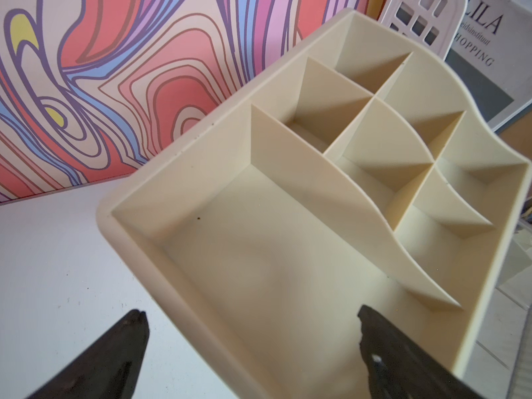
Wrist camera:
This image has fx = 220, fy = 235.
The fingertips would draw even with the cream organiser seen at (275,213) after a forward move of 2.6 in.
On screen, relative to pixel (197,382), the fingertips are higher.
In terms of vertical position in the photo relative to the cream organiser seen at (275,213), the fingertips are further down.
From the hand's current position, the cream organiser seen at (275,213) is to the right.
